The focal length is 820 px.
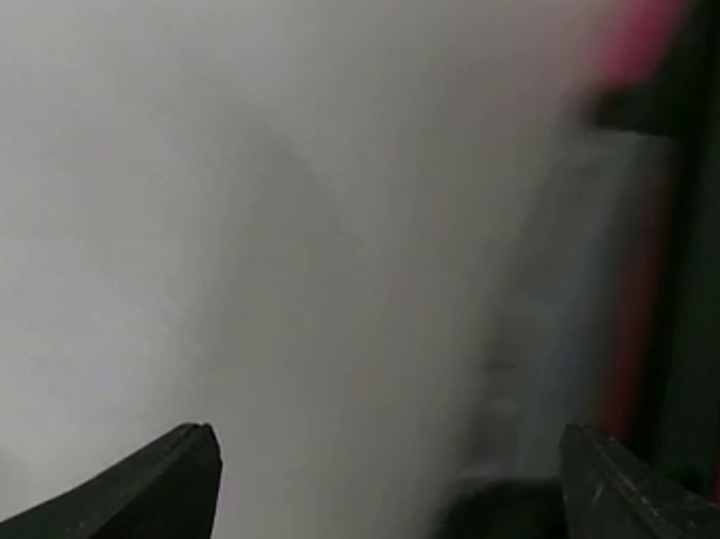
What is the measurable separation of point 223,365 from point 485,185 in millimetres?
112

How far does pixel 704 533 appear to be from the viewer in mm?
87

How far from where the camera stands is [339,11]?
0.862 feet

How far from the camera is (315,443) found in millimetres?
235

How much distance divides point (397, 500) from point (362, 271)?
71 millimetres

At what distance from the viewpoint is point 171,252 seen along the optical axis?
224 mm

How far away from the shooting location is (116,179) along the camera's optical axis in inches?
8.66

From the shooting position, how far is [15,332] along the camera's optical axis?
201 millimetres

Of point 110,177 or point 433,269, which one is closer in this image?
point 110,177

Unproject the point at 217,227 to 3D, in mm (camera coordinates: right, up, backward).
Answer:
(-39, 11, -231)

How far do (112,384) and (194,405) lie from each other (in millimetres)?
22

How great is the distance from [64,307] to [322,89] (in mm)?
100

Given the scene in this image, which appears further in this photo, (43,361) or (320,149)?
(320,149)

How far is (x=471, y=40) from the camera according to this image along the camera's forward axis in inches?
11.35

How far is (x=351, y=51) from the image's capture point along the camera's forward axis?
263 mm

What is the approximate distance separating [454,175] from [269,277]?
0.252 ft

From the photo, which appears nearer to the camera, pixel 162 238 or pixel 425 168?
pixel 162 238

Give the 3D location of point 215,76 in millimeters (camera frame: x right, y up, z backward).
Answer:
(-40, 53, -239)

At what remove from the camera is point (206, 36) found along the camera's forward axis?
23.9cm

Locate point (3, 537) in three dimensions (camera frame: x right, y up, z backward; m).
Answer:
(-0.040, -0.030, -0.093)

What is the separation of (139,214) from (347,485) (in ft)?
0.31
